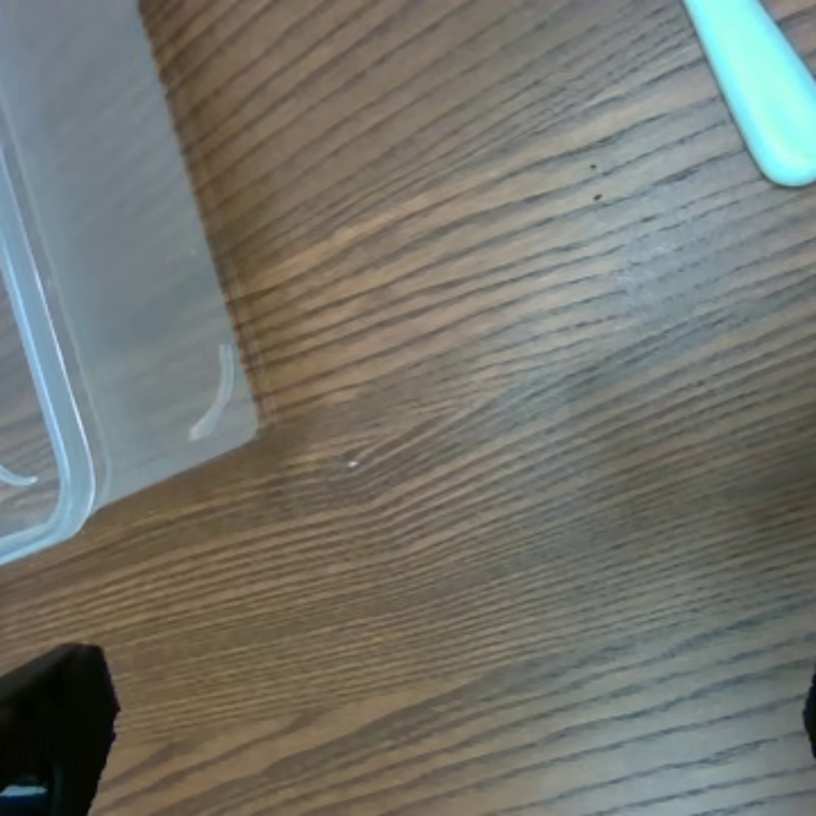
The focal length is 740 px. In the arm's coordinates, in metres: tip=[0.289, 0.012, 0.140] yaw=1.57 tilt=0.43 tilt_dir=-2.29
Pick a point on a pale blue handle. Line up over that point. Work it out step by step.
Pale blue handle: pixel (787, 121)
Where the gripper would land: (605, 448)
Offset right in the picture ≈ 0.047 m
Offset up in the picture ≈ 0.095 m
Picture right, in the arm's axes = (cos(yaw), sin(yaw)) = (cos(1.57), sin(1.57)) = (0.001, 1.000)
Picture up, in the arm's axes = (-sin(yaw), cos(yaw)) = (-1.000, 0.001)
Move = offset right × picture right + offset up × picture up = 0.047 × (0.001, 1.000) + 0.095 × (-1.000, 0.001) = (-0.095, 0.047) m
Target = tip + move = (0.289, 0.012) + (-0.095, 0.047) = (0.194, 0.059) m
Distance to move = √((-0.095)² + 0.047²) = 0.106 m
Lined up to begin with (within 0.02 m)? 0.106 ≥ 0.02, so no
